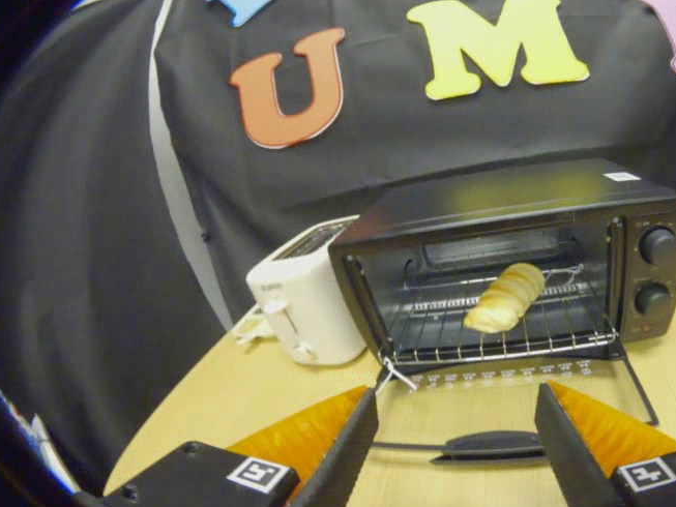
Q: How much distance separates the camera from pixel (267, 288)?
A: 15.3 in
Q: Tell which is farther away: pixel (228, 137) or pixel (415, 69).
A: pixel (228, 137)
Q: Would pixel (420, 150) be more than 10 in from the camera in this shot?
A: yes
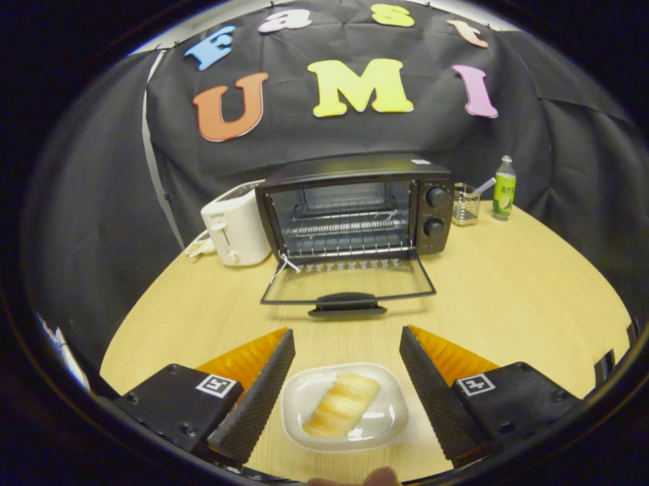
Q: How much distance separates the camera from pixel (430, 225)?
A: 13.0 in
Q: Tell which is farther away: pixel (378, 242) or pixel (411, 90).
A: pixel (411, 90)
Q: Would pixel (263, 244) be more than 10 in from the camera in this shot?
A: yes
